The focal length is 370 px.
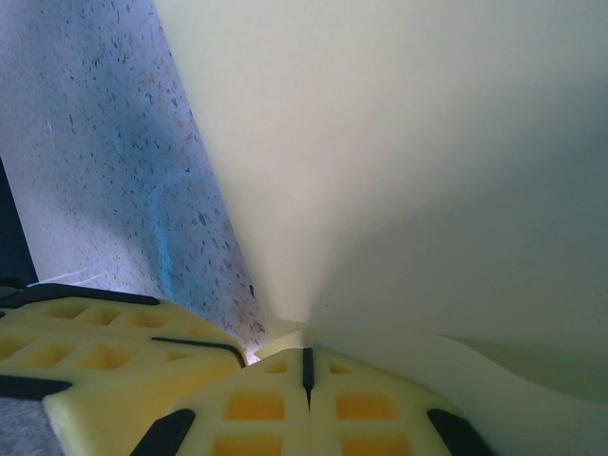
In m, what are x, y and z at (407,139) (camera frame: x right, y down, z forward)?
(0.017, -0.015, 0.061)

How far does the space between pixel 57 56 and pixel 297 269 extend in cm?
18.9

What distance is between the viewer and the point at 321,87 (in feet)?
0.232

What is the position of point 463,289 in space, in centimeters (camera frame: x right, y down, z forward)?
(2.6, 0.9, 6.0)

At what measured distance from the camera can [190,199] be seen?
12.2 centimetres

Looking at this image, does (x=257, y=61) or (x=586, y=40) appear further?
(x=257, y=61)

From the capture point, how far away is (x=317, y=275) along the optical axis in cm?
8.5

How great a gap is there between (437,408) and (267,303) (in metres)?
0.054

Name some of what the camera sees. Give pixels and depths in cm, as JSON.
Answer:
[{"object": "paper", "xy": [427, 142], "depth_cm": 5.8}]

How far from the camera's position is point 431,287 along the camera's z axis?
2.55 inches

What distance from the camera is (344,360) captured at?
82mm

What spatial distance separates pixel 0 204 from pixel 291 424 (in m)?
0.599

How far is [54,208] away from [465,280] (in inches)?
13.15

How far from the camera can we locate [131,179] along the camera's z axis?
156mm

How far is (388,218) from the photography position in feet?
0.221

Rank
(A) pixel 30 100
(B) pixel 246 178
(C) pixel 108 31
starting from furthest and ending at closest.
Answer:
1. (A) pixel 30 100
2. (C) pixel 108 31
3. (B) pixel 246 178

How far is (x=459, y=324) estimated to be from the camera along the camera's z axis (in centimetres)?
6.3

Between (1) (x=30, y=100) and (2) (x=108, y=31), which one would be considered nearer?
(2) (x=108, y=31)
